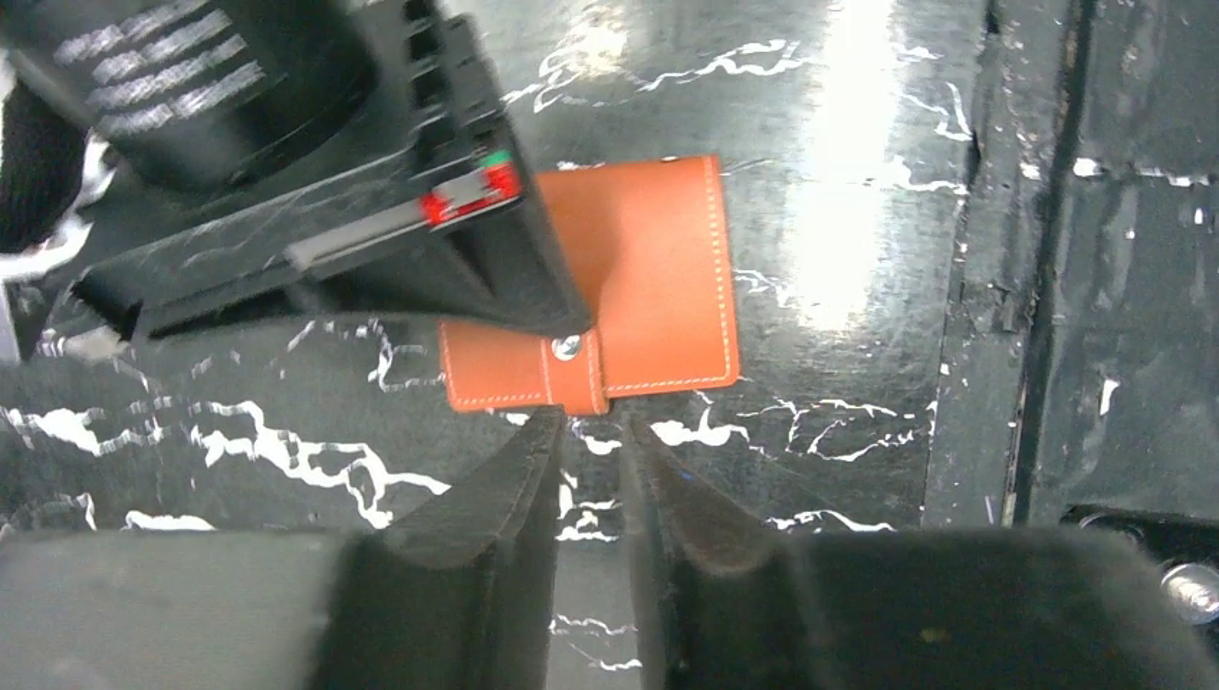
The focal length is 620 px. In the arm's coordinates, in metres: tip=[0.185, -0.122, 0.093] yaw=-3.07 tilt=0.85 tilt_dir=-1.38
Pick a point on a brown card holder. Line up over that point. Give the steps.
Brown card holder: at (637, 212)
Spot straight below the gripper: (617, 395)
Error right in the picture: about 0.007 m
Error up in the picture: about 0.063 m
Picture right, in the arm's axes = (cos(yaw), sin(yaw)) = (cos(-3.07), sin(-3.07)) = (-0.997, -0.072)
Picture up, in the arm's axes = (-sin(yaw), cos(yaw)) = (0.072, -0.997)
Move = error right * picture right + error up * picture up = 0.007 * (-0.997, -0.072) + 0.063 * (0.072, -0.997) = (-0.002, -0.063) m
Goal = tip + move = (0.185, -0.122) + (-0.002, -0.063) = (0.183, -0.185) m
Distance to move = sqrt((-0.002)^2 + (-0.063)^2) = 0.063 m
Lined up before moving (within 0.02 m)? 0.063 >= 0.02, so no
